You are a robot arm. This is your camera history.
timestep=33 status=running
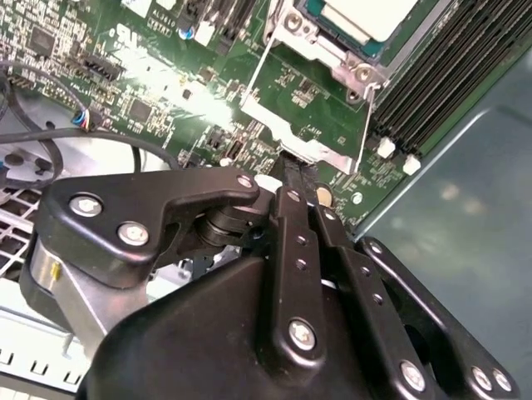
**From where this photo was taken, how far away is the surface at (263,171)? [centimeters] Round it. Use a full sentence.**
The distance from the camera to the surface at (263,171) is 21cm.

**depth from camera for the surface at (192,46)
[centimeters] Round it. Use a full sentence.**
The depth of the surface at (192,46) is 17cm.

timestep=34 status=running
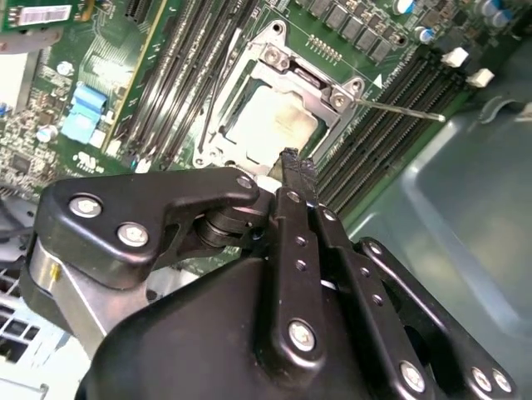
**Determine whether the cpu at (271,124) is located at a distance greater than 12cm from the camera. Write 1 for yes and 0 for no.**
1

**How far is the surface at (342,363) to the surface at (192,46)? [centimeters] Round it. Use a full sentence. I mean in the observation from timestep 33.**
The estimated distance from the surface at (192,46) to the surface at (342,363) is 17cm.

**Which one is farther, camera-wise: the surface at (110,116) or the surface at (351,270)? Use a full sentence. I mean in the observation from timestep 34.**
Between the surface at (110,116) and the surface at (351,270), the more distant from the lens is the surface at (110,116).

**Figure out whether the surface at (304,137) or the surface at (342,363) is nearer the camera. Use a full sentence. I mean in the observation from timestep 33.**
Comparing the surface at (342,363) with the surface at (304,137), the nearer to the camera is the surface at (342,363).

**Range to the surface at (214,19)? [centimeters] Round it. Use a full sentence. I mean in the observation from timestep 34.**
The estimated depth of the surface at (214,19) from the camera is 17cm.

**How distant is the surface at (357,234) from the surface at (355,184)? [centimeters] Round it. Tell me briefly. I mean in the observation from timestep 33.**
Straight-line distance, the surface at (355,184) to the surface at (357,234): 4cm.

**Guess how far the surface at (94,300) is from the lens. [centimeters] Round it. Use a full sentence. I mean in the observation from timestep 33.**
The depth of the surface at (94,300) is 7cm.

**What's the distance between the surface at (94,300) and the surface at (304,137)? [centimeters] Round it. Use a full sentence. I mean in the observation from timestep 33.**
The Euclidean distance from the surface at (94,300) to the surface at (304,137) measures 16cm.

